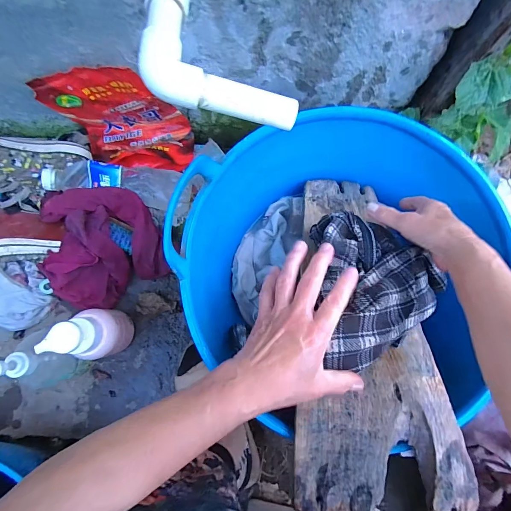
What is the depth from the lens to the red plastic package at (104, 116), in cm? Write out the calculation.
Edge pixels: (74, 67), (180, 171)
True span across the view ≈ 23.6 cm
Span in the image = √((180 - 74)² + (171 - 67)²) = 148 px
Focal length ≈ 310 px
Distance from the camera = focal length · true span / span in the image = 310 · 23.6 / 148 = 49.4 cm
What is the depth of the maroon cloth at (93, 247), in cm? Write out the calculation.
Edge pixels: (39, 270), (170, 270)
True span across the view ≈ 20.3 cm
Span in the image = 170 - 39 = 131 px
Distance from the camera = focal length · true span / span in the image = 310 · 20.3 / 131 = 48.0 cm
